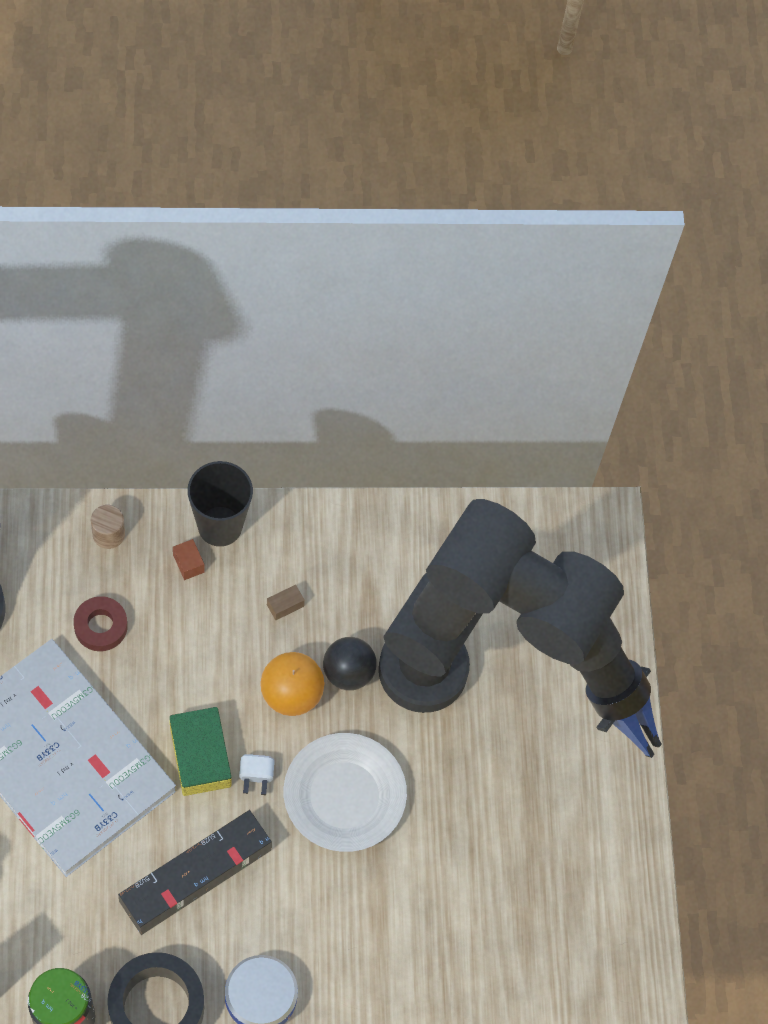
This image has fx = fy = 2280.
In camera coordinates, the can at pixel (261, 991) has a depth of 2.65 metres.
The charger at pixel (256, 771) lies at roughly 2.77 metres from the camera.
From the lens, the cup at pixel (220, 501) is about 2.92 metres away.
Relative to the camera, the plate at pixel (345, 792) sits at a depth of 2.79 metres.
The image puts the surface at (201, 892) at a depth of 2.71 metres.
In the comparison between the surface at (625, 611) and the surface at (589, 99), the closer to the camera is the surface at (625, 611).
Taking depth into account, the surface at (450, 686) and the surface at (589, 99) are 1.64 metres apart.
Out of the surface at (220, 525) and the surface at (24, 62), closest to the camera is the surface at (220, 525).
